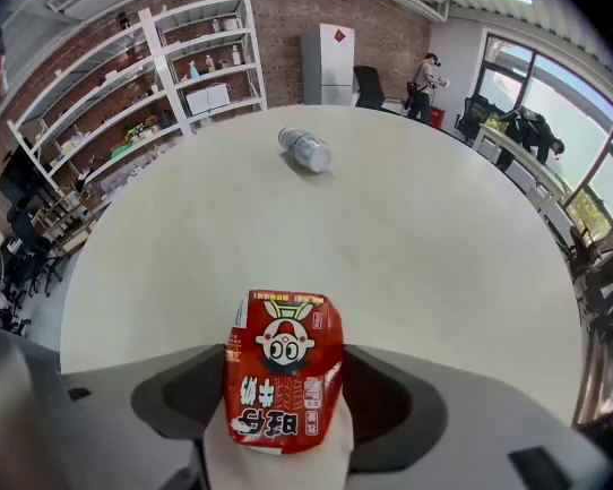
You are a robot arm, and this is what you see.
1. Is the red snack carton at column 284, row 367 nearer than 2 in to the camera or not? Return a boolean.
False
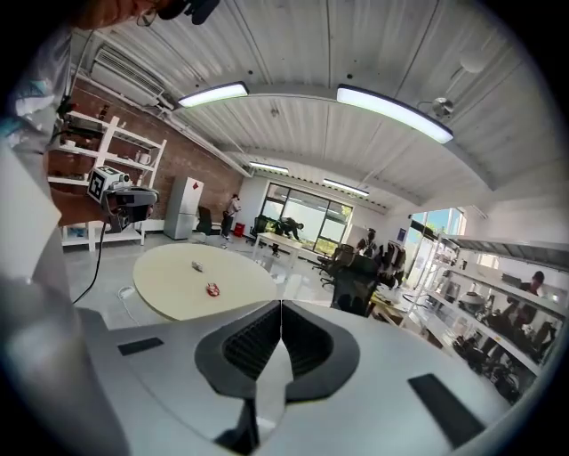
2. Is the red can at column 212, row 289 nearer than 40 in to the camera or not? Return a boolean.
True
